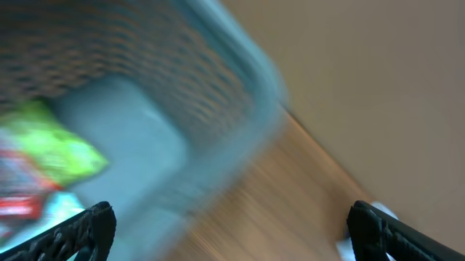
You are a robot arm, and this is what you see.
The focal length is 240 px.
> The grey plastic basket at column 173, row 44 stays put; if you carried the green snack bag at column 68, row 159 there, would you move it right or left across the image?
right
> Should the gripper go down or up in the frame to narrow its gap to the grey plastic basket at column 173, row 44?
up
> Which way does the green snack bag at column 68, row 159 have to go in the picture to reach the grey plastic basket at column 173, row 44? Up or down?
up
